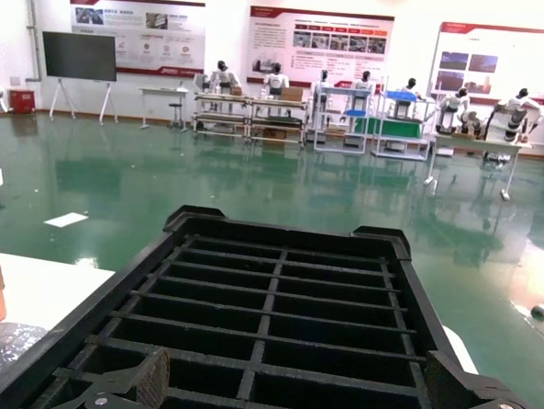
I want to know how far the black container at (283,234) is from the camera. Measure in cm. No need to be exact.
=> Approximately 55 centimetres
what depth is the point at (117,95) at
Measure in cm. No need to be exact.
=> Approximately 665 centimetres
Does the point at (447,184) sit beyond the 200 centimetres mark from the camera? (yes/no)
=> Yes
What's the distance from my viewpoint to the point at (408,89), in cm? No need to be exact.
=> Approximately 588 centimetres
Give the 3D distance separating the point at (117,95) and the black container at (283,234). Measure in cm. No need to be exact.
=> Approximately 705 centimetres
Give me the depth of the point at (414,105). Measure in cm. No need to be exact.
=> Approximately 575 centimetres
